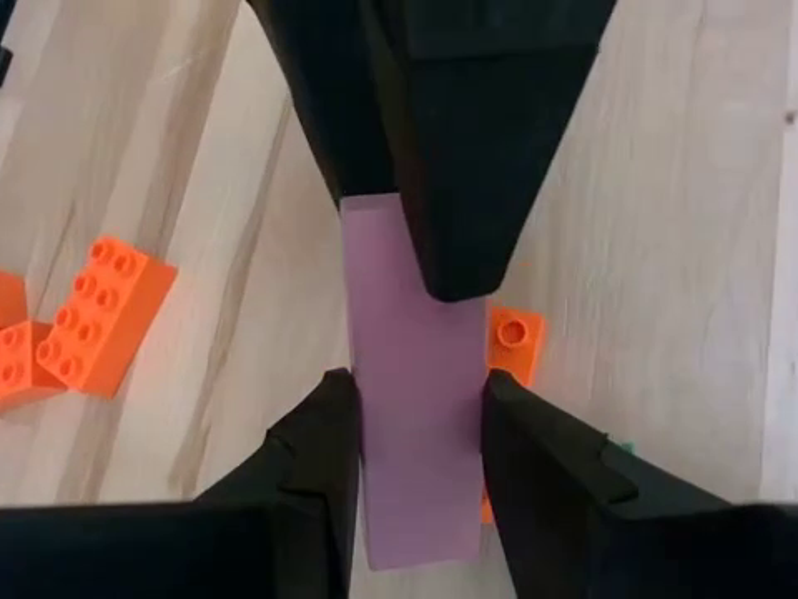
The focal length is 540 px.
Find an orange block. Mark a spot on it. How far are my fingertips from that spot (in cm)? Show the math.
Where the fingertips would meet: pixel (426, 394), depth ~ 10.9 cm
Orange block: pixel (85, 355), depth ~ 22.4 cm
Forward = object depth - fingertip depth = 22.4 - 10.9 = 11.5 cm
Right of the fingertips ~ -13.1 cm
Down from the fingertips ~ 0.4 cm
Total distance = sqrt(forward**2 + right**2 + down**2) = sqrt(11.5**2 + (-13.1)**2 + 0.4**2) = 17.4 cm
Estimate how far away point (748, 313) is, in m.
0.161
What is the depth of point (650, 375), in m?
0.166
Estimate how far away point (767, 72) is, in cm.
17.7
